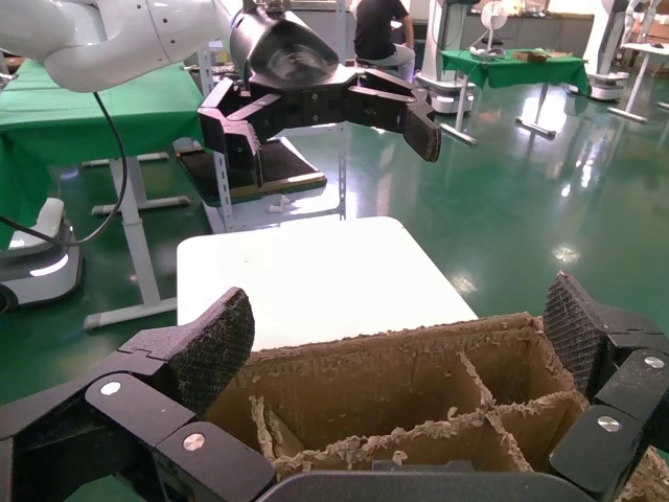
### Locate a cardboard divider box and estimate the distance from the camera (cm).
(x=379, y=386), 51cm

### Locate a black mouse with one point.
This image doesn't seem to have a black mouse in it.

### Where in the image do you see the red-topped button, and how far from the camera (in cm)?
I don't see any red-topped button in this image.

